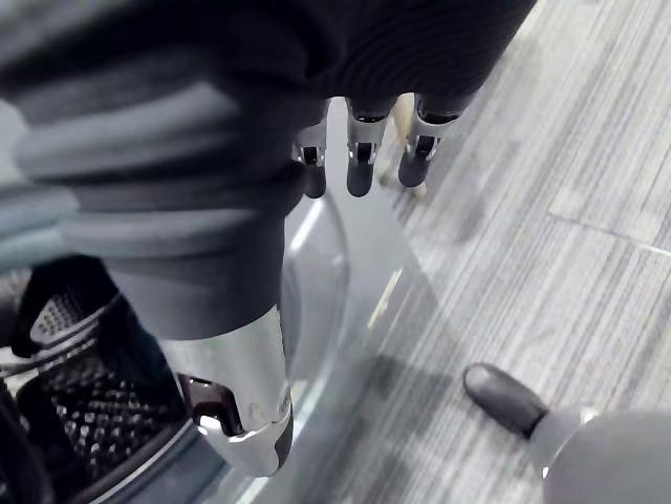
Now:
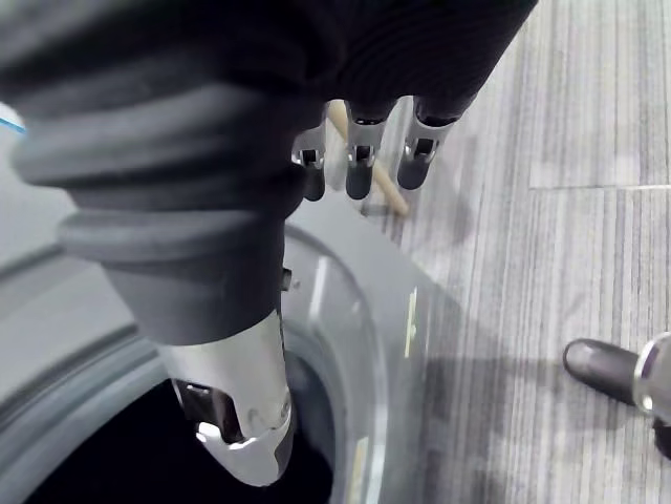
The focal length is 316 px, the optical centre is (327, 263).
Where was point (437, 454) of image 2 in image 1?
[365, 423]
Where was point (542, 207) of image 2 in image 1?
[551, 235]
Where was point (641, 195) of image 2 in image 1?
[648, 256]
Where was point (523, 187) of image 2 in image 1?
[542, 209]
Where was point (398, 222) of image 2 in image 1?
[412, 202]
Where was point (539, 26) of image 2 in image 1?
[625, 50]
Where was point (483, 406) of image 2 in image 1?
[422, 396]
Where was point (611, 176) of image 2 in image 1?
[629, 228]
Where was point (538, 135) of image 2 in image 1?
[578, 163]
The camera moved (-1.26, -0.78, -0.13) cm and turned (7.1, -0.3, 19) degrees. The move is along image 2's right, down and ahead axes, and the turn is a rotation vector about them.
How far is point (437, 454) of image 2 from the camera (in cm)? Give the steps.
In image 1: (365, 423)
Lens distortion: small
Corrected for the turn = (365, 423) rotated by (-7.1, 0.3, -19) degrees = (430, 452)
Parallax in x = 430 - 437 = -7 px, too small to triangulate
Depth by eye ≈ 52.5 cm
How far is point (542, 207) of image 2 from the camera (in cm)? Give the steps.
In image 1: (551, 235)
Lens distortion: small
Corrected for the turn = (551, 235) rotated by (-7.1, 0.3, -19) degrees = (535, 203)
Parallax in x = 535 - 542 = -7 px, too small to triangulate
Depth by eye ≈ 53.5 cm
